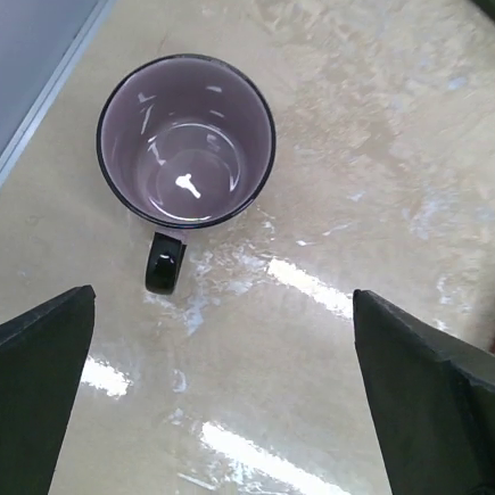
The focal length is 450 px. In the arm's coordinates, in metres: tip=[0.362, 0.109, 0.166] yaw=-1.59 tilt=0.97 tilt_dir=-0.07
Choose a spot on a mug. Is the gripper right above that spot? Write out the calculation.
Mug: at (187, 135)
Spot straight below the gripper: (215, 291)
Offset right in the image ≈ -0.020 m
Offset up in the image ≈ 0.106 m
Image right, in the arm's axes = (cos(yaw), sin(yaw)) = (cos(-1.59), sin(-1.59)) = (-0.019, -1.000)
Image up, in the arm's axes = (-sin(yaw), cos(yaw)) = (1.000, -0.019)
Move = offset right * image right + offset up * image up = -0.020 * (-0.019, -1.000) + 0.106 * (1.000, -0.019) = (0.106, 0.018) m
New position = tip + move = (0.362, 0.109) + (0.106, 0.018) = (0.468, 0.127) m
Distance to move = sqrt(0.106^2 + 0.018^2) = 0.108 m
Lined up (within 0.02 m)? 0.108 >= 0.02, so no
